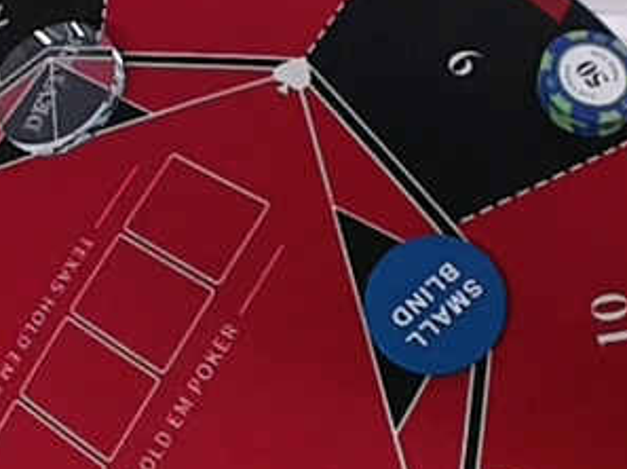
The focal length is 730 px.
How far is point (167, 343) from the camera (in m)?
0.252
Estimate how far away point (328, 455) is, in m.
0.233
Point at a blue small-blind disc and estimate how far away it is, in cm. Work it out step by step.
Location: (435, 303)
Edge pixels: (366, 306), (505, 306)
Span in the image = 505 − 366 = 139 px
True span ≈ 4.7 cm
Depth = focal length × true span ÷ span in the image = 730 × 4.7 ÷ 139 = 24.7 cm
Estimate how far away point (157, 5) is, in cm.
30.6
